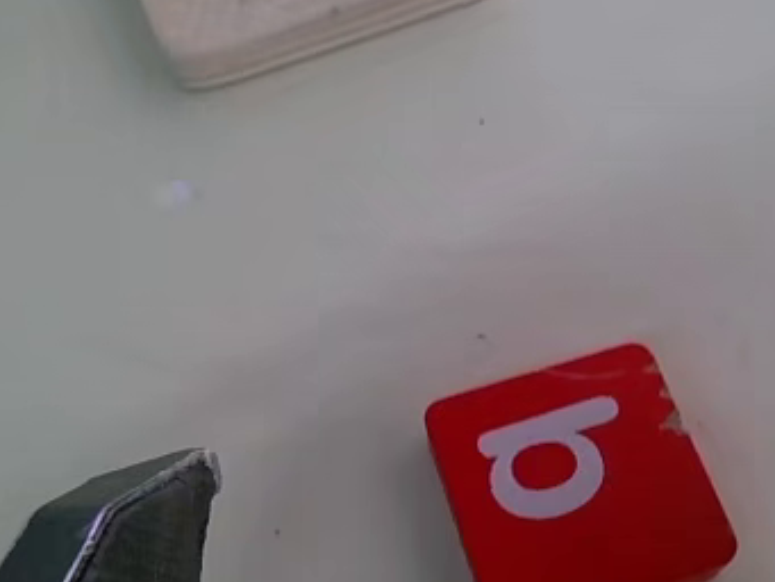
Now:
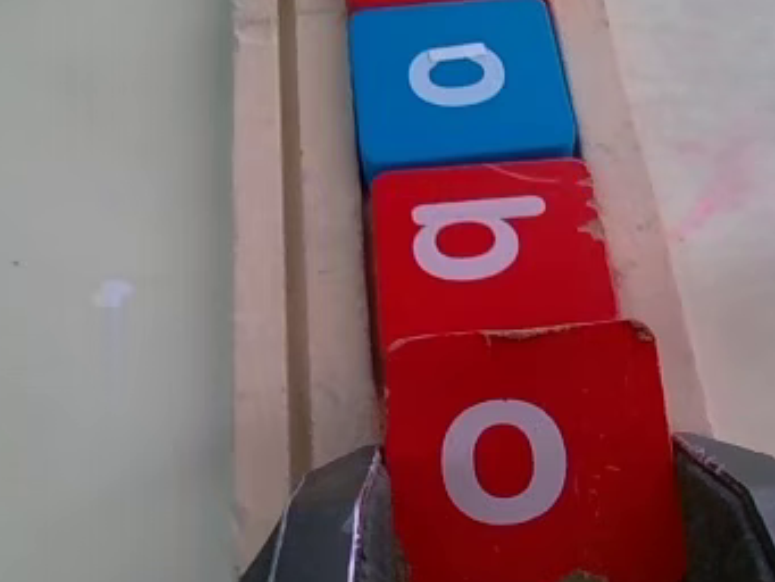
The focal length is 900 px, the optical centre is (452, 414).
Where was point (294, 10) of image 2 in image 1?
out of view
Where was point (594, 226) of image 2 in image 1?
moved
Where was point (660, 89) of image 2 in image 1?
out of view
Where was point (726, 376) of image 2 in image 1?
out of view
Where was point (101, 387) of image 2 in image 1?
out of view
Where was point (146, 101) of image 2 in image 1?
out of view
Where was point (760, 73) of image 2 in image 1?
out of view
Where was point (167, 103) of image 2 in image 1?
out of view
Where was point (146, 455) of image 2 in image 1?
out of view
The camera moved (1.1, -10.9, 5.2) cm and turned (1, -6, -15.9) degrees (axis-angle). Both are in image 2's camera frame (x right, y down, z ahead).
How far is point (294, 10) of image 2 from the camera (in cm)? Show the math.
In image 1: out of view, so can't triangulate
Depth ≈ 15.0 cm
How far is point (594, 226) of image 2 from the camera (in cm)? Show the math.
In image 1: it moved, so can't triangulate
Depth ≈ 12.4 cm
